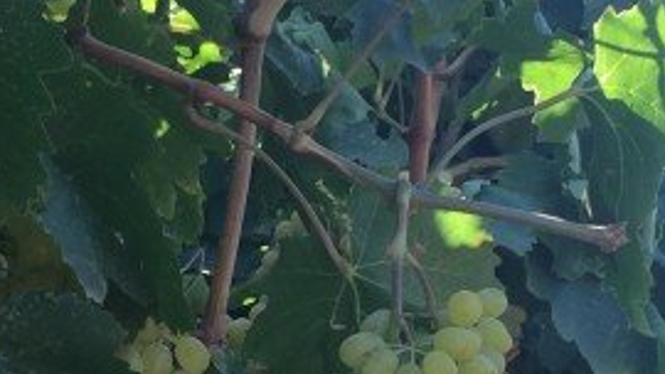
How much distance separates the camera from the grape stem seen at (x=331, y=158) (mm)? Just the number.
1044
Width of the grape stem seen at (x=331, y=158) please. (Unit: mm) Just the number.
7
